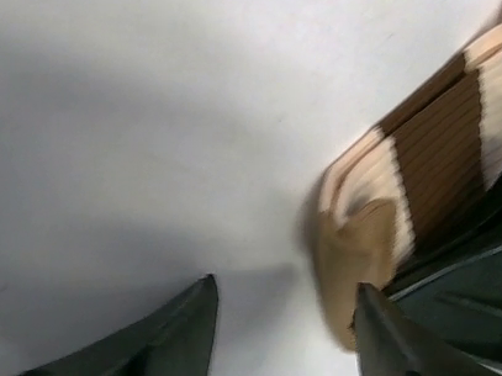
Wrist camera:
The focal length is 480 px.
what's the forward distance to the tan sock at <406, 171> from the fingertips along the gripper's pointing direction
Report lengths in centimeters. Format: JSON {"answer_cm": 7.1}
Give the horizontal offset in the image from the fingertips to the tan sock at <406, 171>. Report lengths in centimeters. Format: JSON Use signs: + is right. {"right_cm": 4.9}
